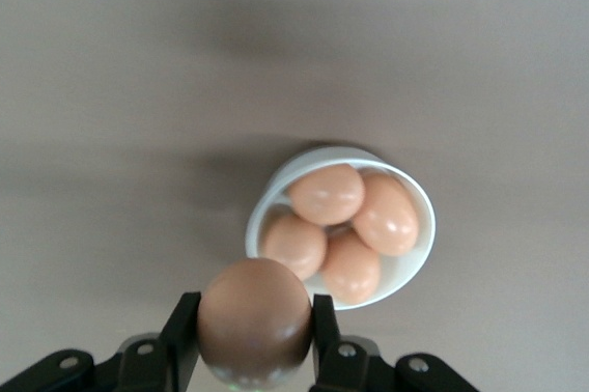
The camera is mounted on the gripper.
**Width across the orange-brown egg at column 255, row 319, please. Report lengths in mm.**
39

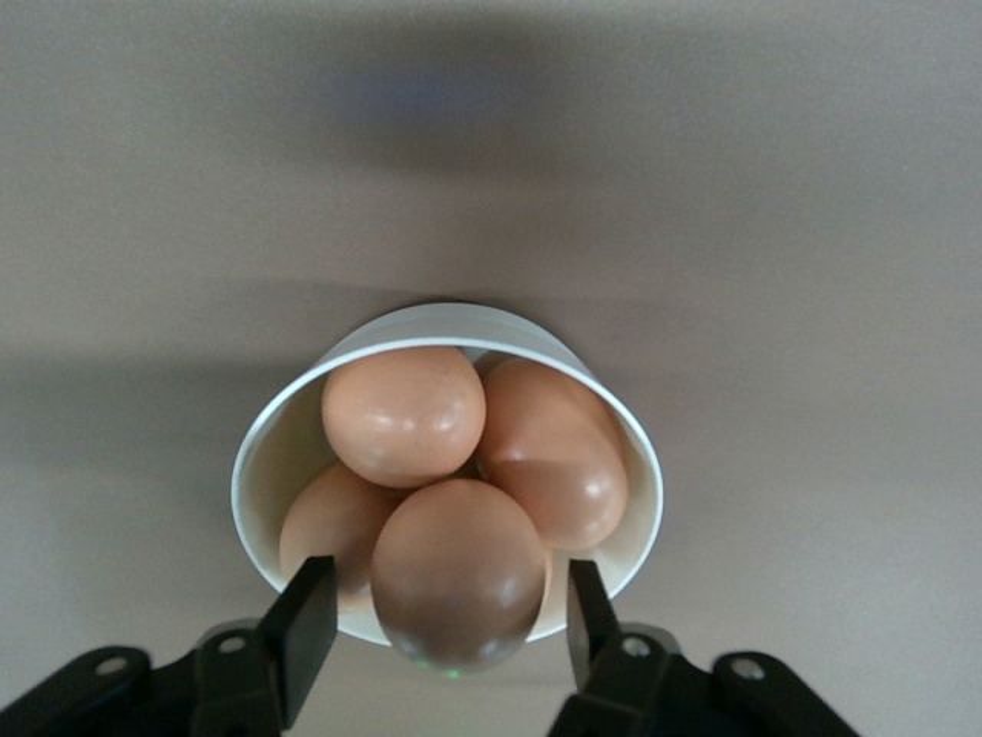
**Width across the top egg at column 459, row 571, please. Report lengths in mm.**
41

